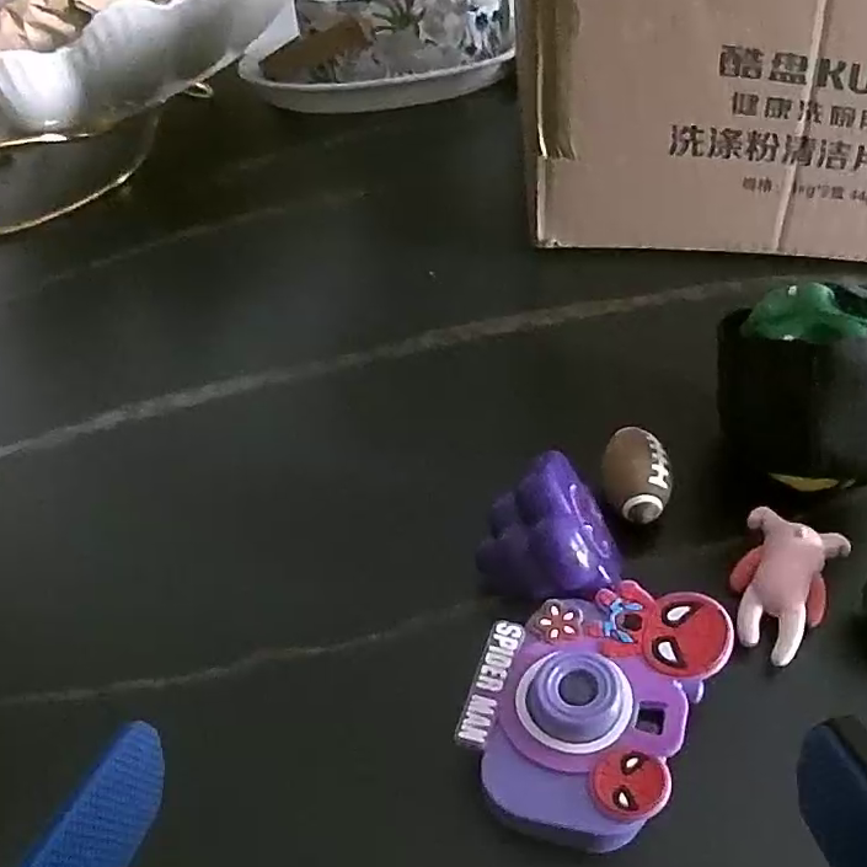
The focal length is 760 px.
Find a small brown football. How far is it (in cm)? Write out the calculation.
Location: (637, 474)
Opposite edges: (635, 427), (635, 528)
Span in the image = 528 - 427 = 101 px
Physical span ≈ 2.8 cm
Depth = focal length · physical span / span in the image = 760 · 2.8 / 101 = 21.1 cm
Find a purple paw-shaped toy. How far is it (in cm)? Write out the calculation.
Location: (554, 533)
Opposite edges: (509, 487), (568, 598)
Span in the image = √((568 - 509)² + (598 - 487)²) = 126 px
Physical span ≈ 2.9 cm
Depth = focal length · physical span / span in the image = 760 · 2.9 / 126 = 17.5 cm
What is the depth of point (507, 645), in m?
0.165
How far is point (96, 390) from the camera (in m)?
0.264
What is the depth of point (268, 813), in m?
0.162
